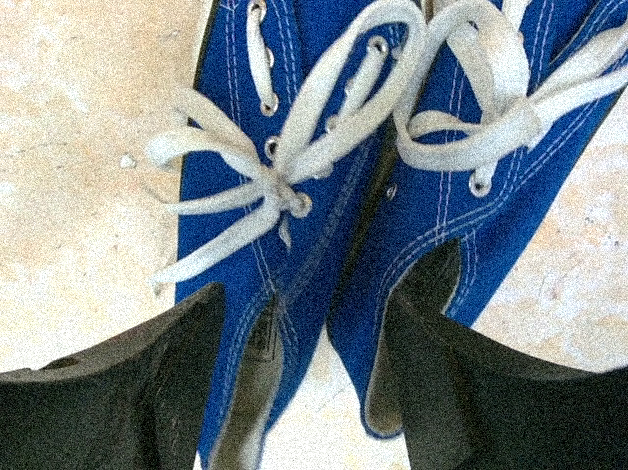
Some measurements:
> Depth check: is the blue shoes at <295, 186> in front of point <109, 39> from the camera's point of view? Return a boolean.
true
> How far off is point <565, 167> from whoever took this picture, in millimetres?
157 millimeters
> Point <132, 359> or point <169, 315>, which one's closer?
point <132, 359>
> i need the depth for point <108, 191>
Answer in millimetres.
197 millimeters
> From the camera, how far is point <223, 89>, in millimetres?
157 millimeters
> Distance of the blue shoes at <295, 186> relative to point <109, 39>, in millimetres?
125 millimeters
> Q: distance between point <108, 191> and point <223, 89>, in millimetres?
88 millimeters
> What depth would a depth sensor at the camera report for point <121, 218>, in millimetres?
200 millimeters
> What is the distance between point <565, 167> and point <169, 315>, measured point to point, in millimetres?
161 millimeters
